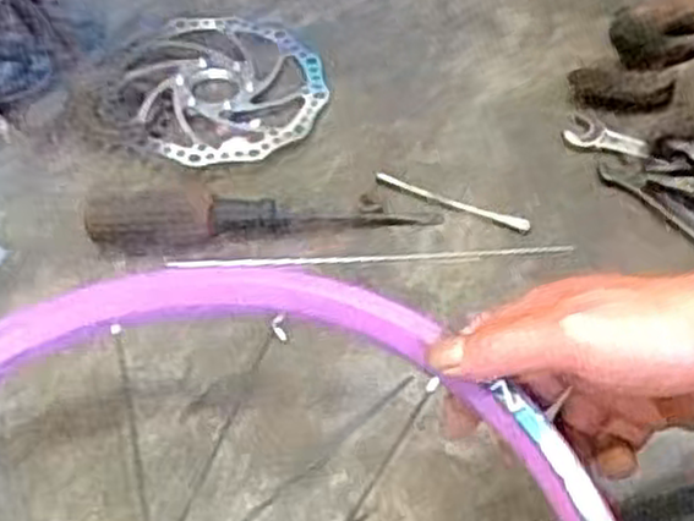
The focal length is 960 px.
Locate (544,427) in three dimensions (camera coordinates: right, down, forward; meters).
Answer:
(0.081, 0.069, 0.394)

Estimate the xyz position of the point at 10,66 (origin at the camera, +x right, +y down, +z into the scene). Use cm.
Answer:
(-23.3, -13.6, 69.1)

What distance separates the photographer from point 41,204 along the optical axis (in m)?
0.63

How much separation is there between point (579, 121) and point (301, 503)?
0.32 m

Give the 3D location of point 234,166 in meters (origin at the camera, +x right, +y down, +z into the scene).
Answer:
(-0.073, -0.062, 0.636)

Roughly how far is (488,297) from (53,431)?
25.2cm

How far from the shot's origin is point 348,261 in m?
0.59

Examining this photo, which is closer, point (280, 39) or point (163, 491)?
point (163, 491)

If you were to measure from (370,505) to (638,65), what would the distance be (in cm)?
36.1

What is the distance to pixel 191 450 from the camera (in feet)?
1.75

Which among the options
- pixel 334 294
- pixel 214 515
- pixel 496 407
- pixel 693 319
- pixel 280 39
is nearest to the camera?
pixel 693 319

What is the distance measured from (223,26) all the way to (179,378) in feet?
0.97

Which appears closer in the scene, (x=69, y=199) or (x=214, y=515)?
(x=214, y=515)

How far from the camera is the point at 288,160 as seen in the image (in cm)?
64.0

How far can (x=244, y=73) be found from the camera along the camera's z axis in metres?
0.69

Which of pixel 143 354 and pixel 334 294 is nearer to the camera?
pixel 334 294

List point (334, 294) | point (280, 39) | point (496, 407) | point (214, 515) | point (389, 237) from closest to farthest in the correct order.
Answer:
point (496, 407) < point (334, 294) < point (214, 515) < point (389, 237) < point (280, 39)

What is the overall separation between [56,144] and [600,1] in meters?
0.42

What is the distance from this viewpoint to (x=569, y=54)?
0.70 meters

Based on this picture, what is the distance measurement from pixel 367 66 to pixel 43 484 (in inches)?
14.02

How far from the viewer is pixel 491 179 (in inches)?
24.95

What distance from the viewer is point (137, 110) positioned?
2.155ft

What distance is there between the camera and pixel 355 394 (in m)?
0.54
